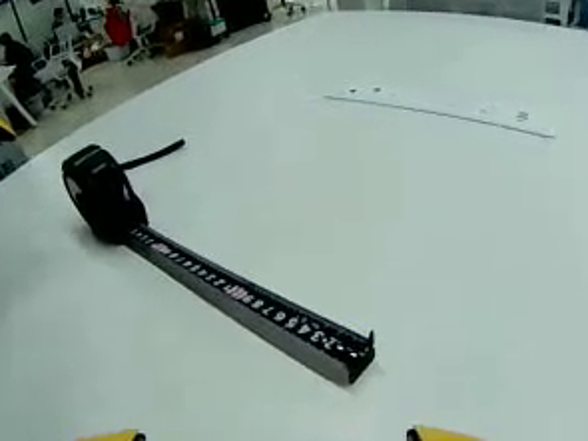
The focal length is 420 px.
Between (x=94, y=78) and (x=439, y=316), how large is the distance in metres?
5.536

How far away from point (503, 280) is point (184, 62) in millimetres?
4489

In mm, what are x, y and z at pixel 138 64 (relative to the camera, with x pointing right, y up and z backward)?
(-1908, 1947, -4737)

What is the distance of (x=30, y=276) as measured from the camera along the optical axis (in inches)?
14.52

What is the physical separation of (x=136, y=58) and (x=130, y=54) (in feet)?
0.537

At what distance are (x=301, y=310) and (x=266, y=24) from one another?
16.826 feet

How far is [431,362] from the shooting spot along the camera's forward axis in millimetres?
223

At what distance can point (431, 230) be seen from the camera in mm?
312

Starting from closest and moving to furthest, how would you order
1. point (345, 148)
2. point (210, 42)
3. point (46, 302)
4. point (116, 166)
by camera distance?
1. point (46, 302)
2. point (116, 166)
3. point (345, 148)
4. point (210, 42)

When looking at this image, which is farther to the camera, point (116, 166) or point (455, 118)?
point (455, 118)

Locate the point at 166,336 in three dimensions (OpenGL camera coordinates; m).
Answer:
(-0.089, -0.081, -0.278)

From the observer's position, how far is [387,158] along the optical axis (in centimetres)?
40.8

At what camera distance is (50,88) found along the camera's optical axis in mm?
4140

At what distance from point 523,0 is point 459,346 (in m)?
1.002

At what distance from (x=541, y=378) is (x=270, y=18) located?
17.935ft

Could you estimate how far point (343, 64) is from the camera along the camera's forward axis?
2.234 ft

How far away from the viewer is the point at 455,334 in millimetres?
235

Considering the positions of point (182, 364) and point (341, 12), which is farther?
point (341, 12)

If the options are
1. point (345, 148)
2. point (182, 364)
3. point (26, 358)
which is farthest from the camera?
point (345, 148)

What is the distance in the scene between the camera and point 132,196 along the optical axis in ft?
1.250

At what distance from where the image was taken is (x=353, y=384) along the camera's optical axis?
0.223m

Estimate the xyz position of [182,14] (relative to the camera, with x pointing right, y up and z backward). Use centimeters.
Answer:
(-135.1, 254.6, -464.0)

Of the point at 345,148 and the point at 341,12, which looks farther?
the point at 341,12
